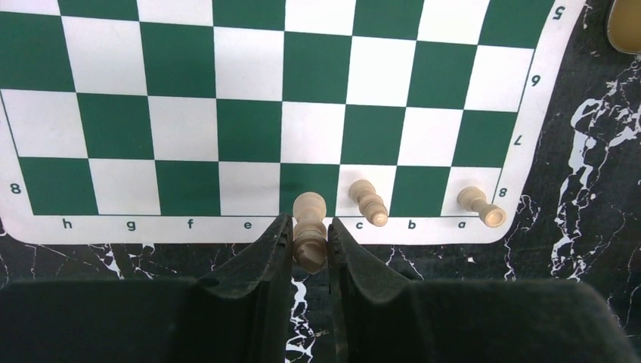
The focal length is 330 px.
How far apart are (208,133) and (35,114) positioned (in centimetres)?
9.2

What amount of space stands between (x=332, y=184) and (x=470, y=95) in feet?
0.329

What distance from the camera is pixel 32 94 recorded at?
172 mm

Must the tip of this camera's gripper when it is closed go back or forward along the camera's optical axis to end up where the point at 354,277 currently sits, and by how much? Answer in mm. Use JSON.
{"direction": "back", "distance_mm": 72}

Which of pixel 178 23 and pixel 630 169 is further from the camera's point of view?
pixel 630 169

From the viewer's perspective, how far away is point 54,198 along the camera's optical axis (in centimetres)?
19.4

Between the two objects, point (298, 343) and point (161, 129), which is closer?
point (161, 129)

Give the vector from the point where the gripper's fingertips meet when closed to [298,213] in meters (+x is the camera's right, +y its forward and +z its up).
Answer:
(-0.005, 0.004, 0.004)

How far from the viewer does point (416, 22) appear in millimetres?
178

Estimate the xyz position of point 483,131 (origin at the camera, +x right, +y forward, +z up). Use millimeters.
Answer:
(107, 207, 34)

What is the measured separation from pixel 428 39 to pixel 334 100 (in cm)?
6.3

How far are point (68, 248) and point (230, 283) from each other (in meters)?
0.197

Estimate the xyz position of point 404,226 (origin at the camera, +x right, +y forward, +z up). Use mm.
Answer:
(63, 227, -29)

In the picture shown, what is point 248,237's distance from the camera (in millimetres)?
218

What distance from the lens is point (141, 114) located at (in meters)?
0.182

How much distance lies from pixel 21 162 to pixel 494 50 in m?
0.281

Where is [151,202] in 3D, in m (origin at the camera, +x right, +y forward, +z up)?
(-0.101, 0.202, -0.011)

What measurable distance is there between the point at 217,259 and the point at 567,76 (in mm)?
254

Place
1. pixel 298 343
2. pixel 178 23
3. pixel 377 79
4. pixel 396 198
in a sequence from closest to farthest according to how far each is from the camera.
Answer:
pixel 178 23, pixel 377 79, pixel 396 198, pixel 298 343

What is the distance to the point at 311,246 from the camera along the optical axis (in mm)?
127

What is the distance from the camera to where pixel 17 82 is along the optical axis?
0.556ft

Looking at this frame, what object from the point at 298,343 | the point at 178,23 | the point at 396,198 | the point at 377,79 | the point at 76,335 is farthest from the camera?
the point at 298,343

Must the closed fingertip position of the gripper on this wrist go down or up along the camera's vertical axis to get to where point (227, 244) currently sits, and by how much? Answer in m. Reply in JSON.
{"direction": "down", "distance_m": 0.023}

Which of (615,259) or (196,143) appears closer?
(196,143)

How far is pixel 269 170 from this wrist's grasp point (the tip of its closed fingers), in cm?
6.4

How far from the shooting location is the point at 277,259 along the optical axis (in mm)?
93

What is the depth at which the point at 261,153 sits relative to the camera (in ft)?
0.647
